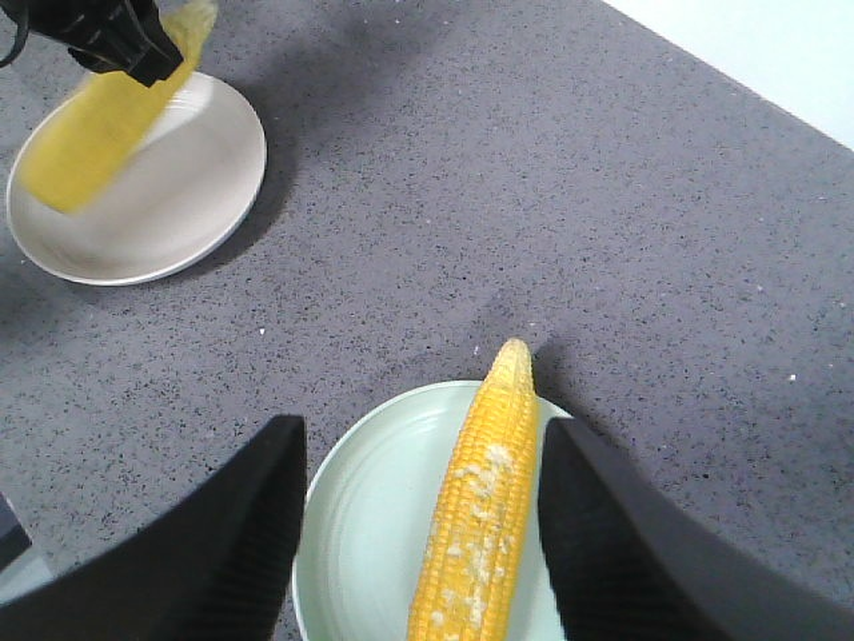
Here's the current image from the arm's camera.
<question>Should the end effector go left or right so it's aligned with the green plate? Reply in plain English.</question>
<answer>For the green plate, it's left.</answer>
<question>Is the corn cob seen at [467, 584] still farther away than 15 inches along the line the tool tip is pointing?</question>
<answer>no</answer>
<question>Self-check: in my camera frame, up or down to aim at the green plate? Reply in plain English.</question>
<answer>In the picture, down.</answer>
